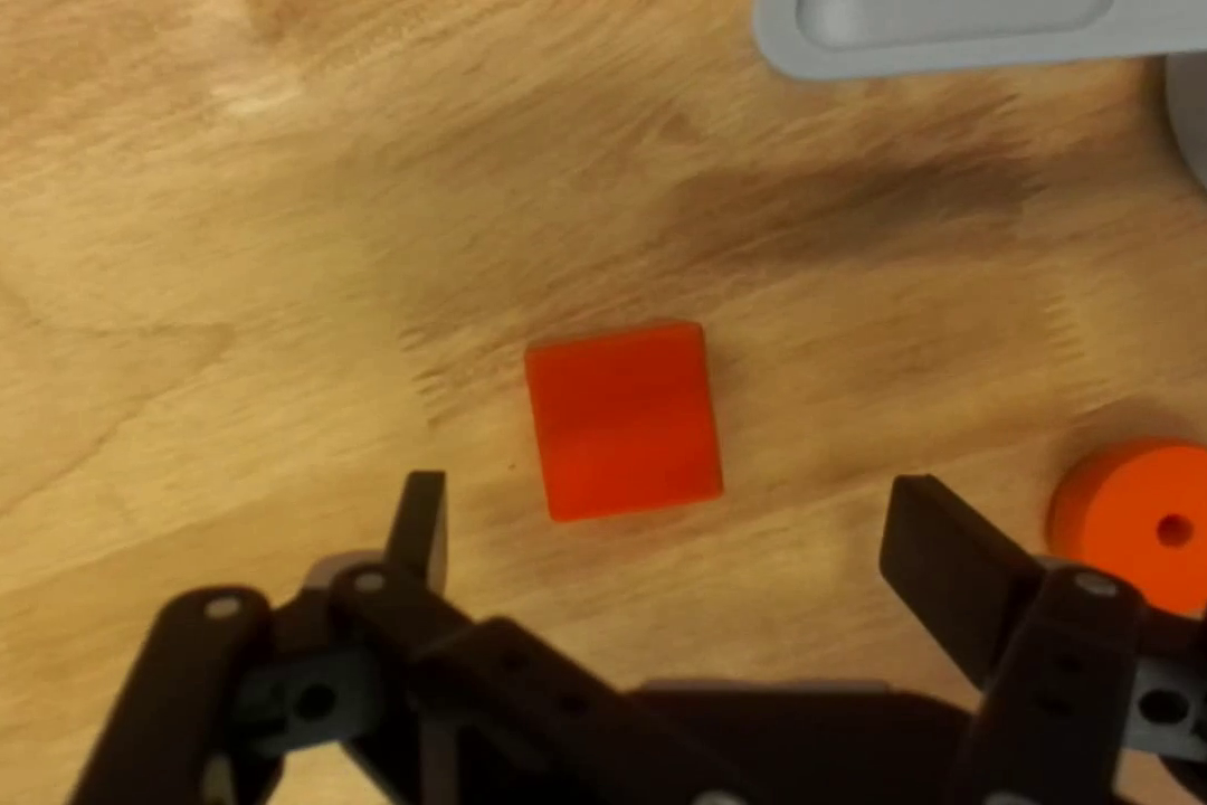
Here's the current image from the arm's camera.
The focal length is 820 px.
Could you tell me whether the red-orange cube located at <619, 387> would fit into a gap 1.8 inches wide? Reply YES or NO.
YES
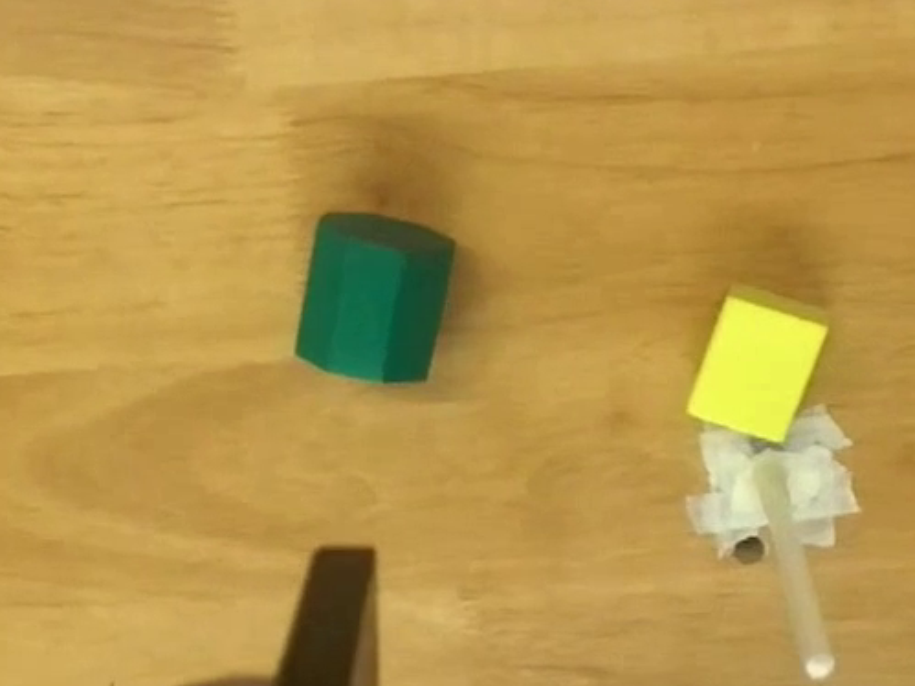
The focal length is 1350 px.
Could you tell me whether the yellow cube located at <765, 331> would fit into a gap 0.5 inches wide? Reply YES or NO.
NO
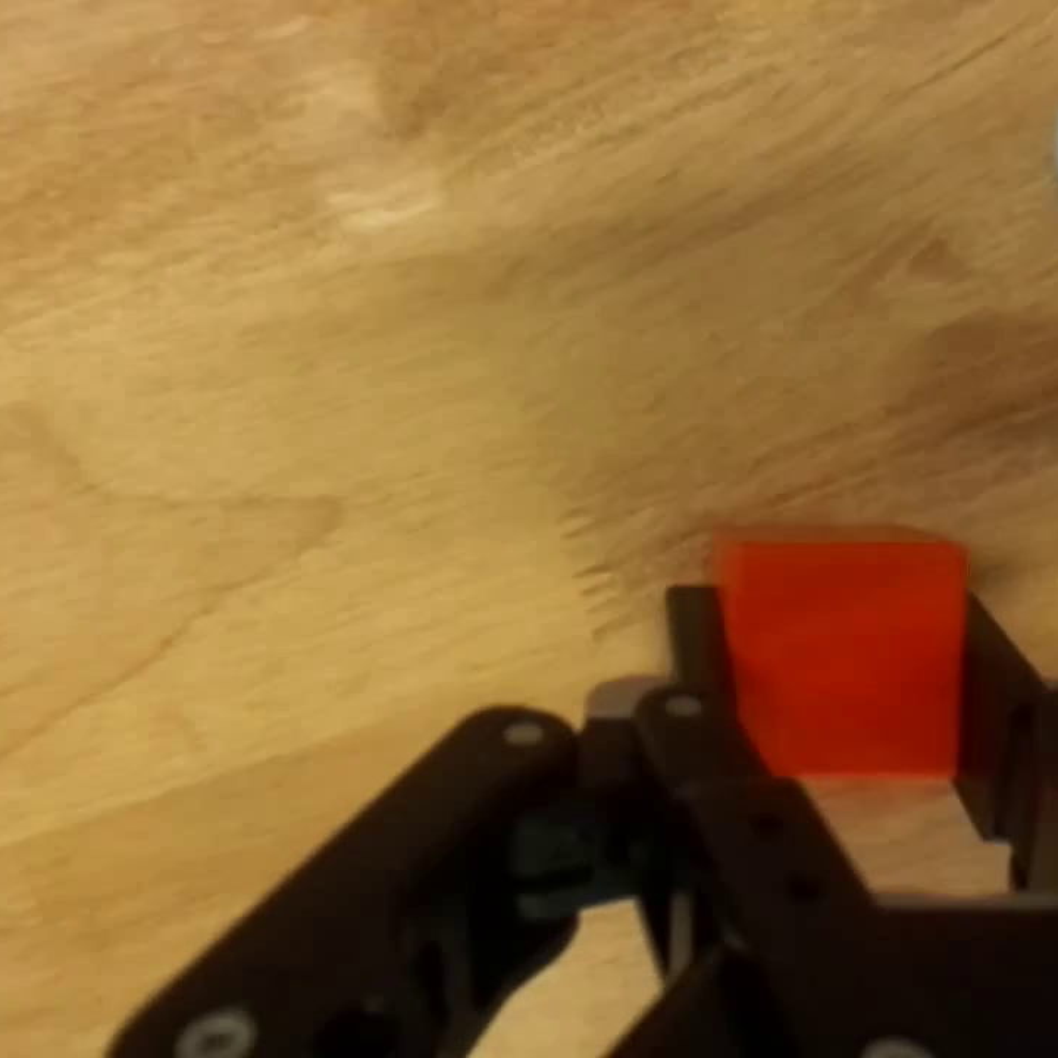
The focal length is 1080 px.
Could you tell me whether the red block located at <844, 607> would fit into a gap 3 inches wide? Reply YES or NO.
YES
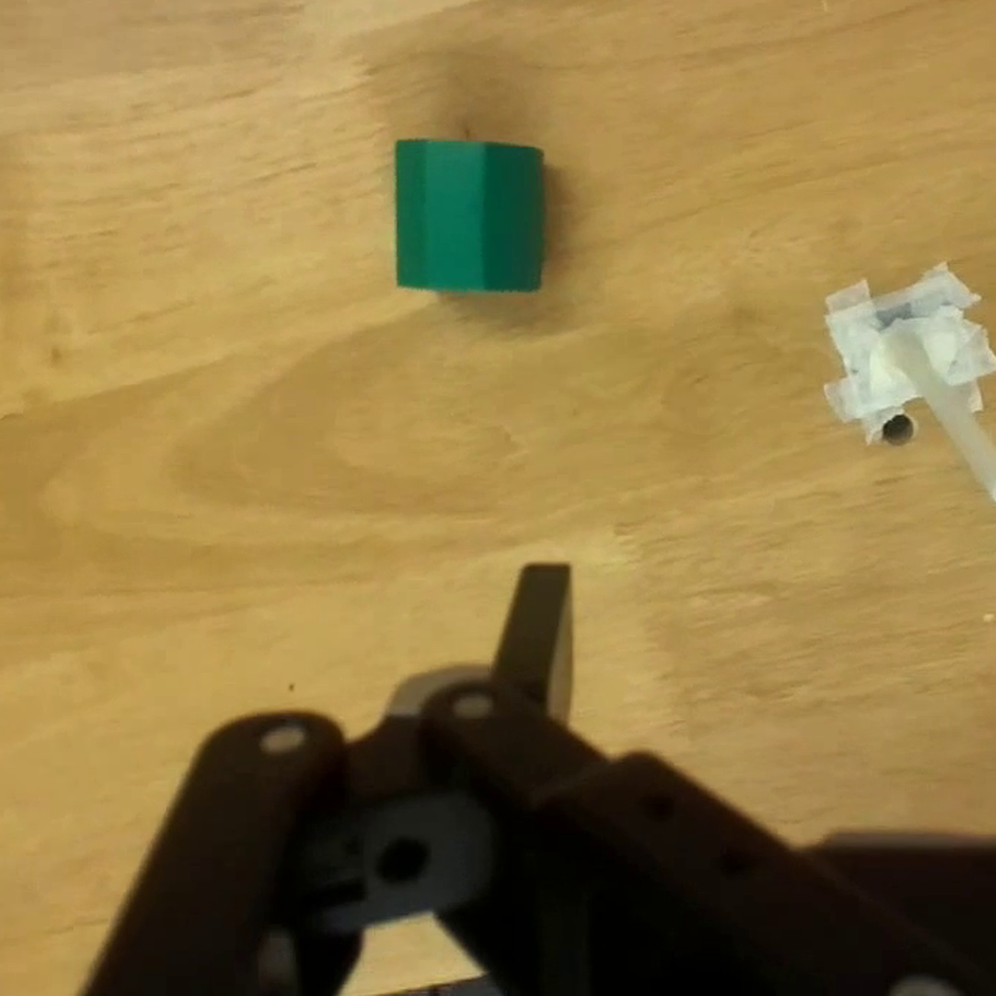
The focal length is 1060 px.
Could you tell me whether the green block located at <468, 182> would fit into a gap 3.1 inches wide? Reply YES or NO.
YES
